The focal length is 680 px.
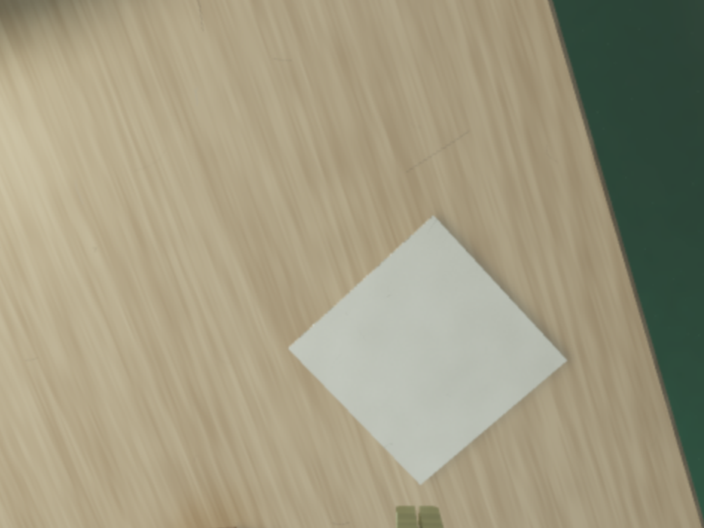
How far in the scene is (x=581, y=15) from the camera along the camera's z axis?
0.484 metres

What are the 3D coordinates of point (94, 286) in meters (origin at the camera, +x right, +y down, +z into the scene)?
(-0.092, 0.008, 0.244)

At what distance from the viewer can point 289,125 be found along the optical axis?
232 mm

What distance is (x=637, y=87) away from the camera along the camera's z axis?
0.428 metres

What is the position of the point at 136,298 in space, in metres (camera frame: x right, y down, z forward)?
(-0.077, 0.012, 0.244)

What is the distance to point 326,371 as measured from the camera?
24.1 centimetres

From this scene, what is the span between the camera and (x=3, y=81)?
9.20 inches

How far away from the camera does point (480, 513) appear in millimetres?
251

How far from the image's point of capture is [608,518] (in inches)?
9.80

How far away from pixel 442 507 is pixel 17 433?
0.524ft

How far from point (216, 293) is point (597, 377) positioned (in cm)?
13.8

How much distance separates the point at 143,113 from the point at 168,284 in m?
0.060

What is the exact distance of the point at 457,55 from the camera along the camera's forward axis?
226 millimetres

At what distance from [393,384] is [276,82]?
0.112 m
